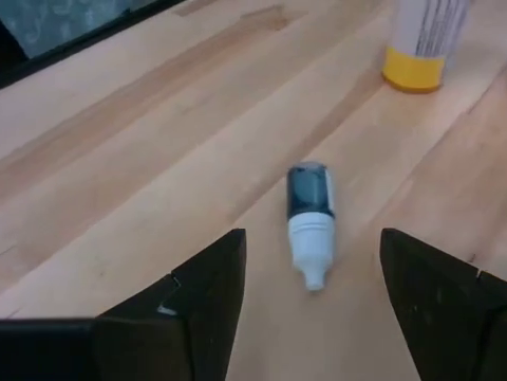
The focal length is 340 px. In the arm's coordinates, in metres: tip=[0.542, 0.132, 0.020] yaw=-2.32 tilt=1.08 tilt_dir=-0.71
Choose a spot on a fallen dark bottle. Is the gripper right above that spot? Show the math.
Fallen dark bottle: pixel (310, 221)
Spot straight below the gripper: (321, 267)
Error right in the picture ≈ -0.004 m
Error up in the picture ≈ 0.014 m
Picture right, in the arm's axes = (cos(yaw), sin(yaw)) = (cos(-2.32), sin(-2.32)) = (-0.681, -0.732)
Picture up, in the arm's axes = (-sin(yaw), cos(yaw)) = (0.732, -0.681)
Move = error right × picture right + error up × picture up = -0.004 × (-0.681, -0.732) + 0.014 × (0.732, -0.681) = (0.013, -0.007) m
Goal = tip + move = (0.542, 0.132) + (0.013, -0.007) = (0.555, 0.125) m
Distance to move = √(0.013² + (-0.007)²) = 0.015 m
Lined up (within 0.02 m)? 0.015 < 0.02, so yes
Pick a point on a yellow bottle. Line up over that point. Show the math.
Yellow bottle: pixel (421, 42)
Spot straight below the gripper: (321, 267)
Error right in the picture ≈ 0.056 m
Error up in the picture ≈ 0.108 m
Picture right, in the arm's axes = (cos(yaw), sin(yaw)) = (cos(-2.32), sin(-2.32)) = (-0.681, -0.732)
Picture up, in the arm's axes = (-sin(yaw), cos(yaw)) = (0.732, -0.681)
Move = error right × picture right + error up × picture up = 0.056 × (-0.681, -0.732) + 0.108 × (0.732, -0.681) = (0.041, -0.115) m
Goal = tip + move = (0.542, 0.132) + (0.041, -0.115) = (0.583, 0.017) m
Distance to move = √(0.041² + (-0.115)²) = 0.122 m
Already lined up (within 0.02 m)? 0.122 ≥ 0.02, so no
